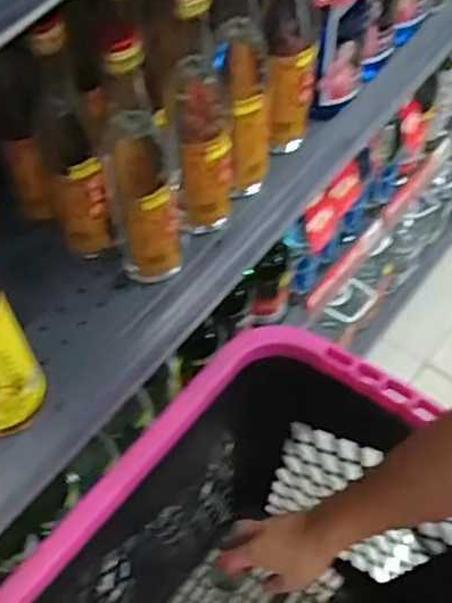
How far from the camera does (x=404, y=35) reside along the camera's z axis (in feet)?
2.430

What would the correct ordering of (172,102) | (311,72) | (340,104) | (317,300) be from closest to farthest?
(172,102)
(311,72)
(340,104)
(317,300)

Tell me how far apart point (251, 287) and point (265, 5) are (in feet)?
1.037

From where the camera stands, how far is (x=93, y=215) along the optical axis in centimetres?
55.5

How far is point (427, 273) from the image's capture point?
4.726ft

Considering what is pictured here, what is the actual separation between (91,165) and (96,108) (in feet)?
0.145

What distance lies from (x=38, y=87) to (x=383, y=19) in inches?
13.69

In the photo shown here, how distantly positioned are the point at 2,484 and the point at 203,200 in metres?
0.294

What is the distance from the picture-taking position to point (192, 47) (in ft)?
1.670

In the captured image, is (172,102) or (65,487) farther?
(65,487)

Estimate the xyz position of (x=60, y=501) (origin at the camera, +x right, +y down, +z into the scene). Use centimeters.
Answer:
(-17.9, 21.6, 64.8)

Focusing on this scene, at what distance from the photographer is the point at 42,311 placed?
548mm

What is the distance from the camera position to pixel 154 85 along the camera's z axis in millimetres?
528

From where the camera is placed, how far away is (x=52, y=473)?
49.2cm

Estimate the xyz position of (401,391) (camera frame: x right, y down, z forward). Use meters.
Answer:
(0.167, 0.089, 0.614)

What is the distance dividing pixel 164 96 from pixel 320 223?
1.154ft

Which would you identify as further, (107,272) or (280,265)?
(280,265)

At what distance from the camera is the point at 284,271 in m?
0.854

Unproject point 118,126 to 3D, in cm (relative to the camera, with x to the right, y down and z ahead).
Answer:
(-7.8, -12.2, 47.6)

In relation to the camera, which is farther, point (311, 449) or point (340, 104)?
point (311, 449)

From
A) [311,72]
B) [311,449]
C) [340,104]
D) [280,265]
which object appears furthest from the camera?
[280,265]

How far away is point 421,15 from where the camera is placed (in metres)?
0.732

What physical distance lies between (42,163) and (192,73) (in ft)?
0.481
